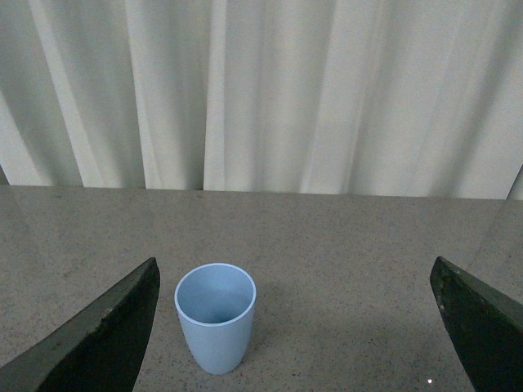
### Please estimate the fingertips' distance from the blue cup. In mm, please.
Approx. 284mm.

